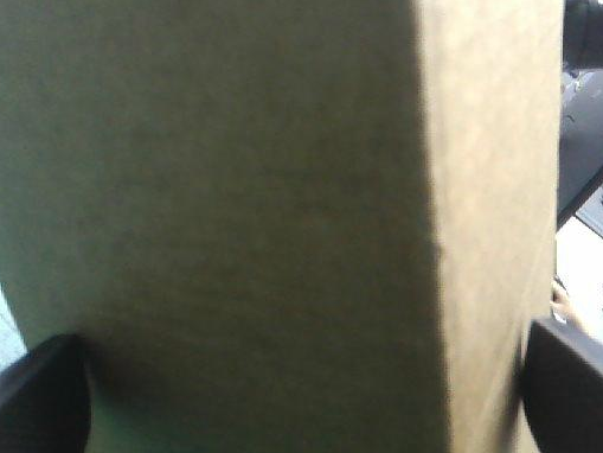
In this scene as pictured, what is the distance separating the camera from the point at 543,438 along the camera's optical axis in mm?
113

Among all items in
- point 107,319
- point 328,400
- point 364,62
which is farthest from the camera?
point 107,319

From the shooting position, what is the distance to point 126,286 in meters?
0.103

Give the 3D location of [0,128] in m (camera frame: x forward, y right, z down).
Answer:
(0.103, -0.053, -0.017)

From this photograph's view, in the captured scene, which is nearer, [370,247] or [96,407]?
[370,247]

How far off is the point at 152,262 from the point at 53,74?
0.108 feet

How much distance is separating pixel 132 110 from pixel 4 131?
0.108 ft

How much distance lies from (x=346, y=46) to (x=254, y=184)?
23 millimetres

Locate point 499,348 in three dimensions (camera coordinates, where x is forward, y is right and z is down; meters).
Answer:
(0.103, 0.034, 0.021)

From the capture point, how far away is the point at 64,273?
0.365ft

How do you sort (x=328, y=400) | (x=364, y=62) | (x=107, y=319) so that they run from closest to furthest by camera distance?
(x=364, y=62) → (x=328, y=400) → (x=107, y=319)

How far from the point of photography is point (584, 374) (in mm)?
98

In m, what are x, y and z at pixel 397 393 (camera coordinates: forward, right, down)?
(0.082, 0.013, 0.023)

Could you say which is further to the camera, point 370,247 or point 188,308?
point 188,308

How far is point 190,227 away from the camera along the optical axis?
8.8 centimetres

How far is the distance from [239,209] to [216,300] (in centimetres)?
1.8

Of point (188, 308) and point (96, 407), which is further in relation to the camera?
point (96, 407)

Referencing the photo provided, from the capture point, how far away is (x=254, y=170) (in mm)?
78

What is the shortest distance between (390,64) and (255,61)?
17 millimetres

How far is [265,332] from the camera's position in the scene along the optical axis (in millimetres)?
90

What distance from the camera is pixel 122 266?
0.331 feet

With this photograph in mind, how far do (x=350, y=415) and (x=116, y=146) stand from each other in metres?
0.054

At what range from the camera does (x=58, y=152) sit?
0.097 meters
